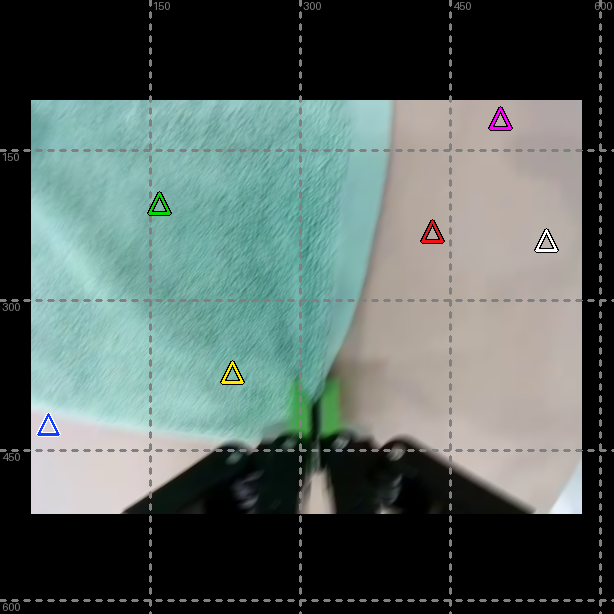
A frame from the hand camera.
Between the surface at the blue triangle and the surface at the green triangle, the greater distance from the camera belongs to the surface at the blue triangle.
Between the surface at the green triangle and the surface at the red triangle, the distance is 11.3 cm.
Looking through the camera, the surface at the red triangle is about 13.3 cm away.
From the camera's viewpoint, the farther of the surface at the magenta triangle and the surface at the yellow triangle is the surface at the yellow triangle.
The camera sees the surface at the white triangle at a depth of 13.0 cm.
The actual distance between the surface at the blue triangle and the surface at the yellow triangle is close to 15.9 cm.
